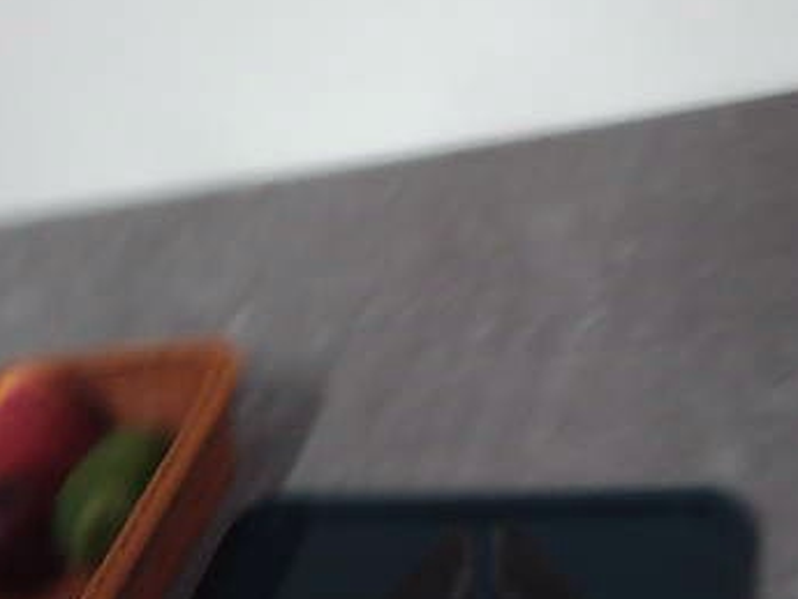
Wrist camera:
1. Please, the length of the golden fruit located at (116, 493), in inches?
2.7 inches
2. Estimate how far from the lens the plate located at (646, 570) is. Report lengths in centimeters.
44.5 centimeters
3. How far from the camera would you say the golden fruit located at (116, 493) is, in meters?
0.518 meters
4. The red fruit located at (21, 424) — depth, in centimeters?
57.0 centimeters
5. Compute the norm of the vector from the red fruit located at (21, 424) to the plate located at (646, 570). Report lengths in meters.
0.347 meters
